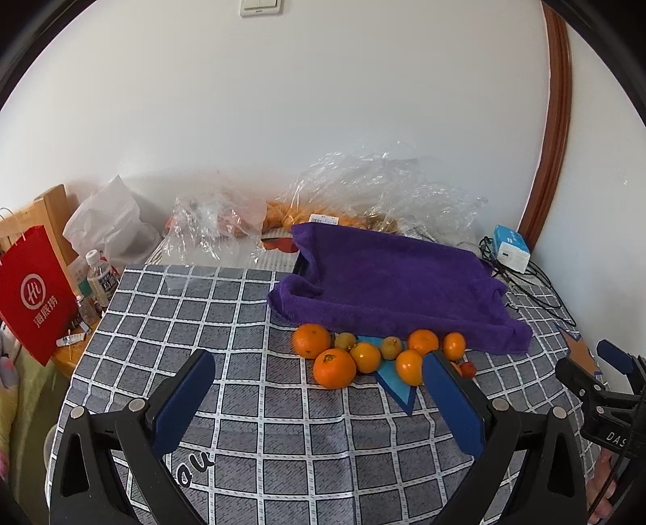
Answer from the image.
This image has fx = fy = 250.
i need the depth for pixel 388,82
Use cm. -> Maybe 38.4 centimeters.
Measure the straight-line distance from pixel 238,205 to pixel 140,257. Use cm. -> Around 27.9 centimeters, point to point.
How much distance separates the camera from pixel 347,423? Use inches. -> Close to 7.9 inches.
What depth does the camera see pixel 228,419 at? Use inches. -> It's roughly 7.7 inches from the lens.
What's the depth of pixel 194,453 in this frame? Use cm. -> The depth is 15.9 centimeters.
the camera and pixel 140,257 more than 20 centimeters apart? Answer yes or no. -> yes
